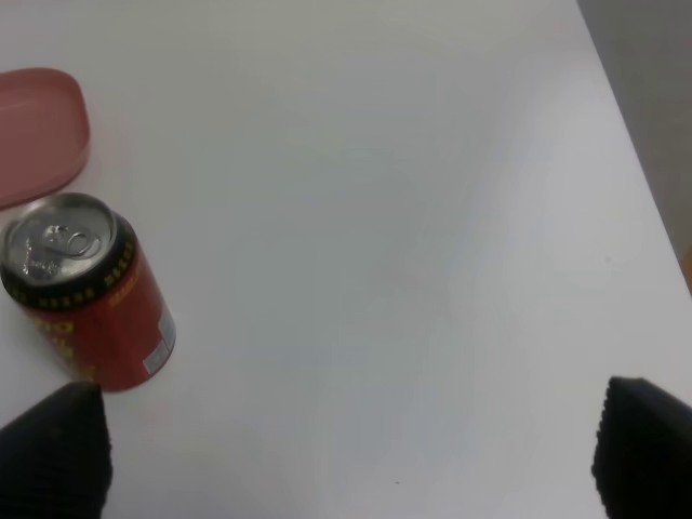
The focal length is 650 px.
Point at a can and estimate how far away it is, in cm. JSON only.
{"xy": [87, 289], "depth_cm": 31.7}
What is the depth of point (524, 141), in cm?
51.5
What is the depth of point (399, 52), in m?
0.585
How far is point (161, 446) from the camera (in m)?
0.371
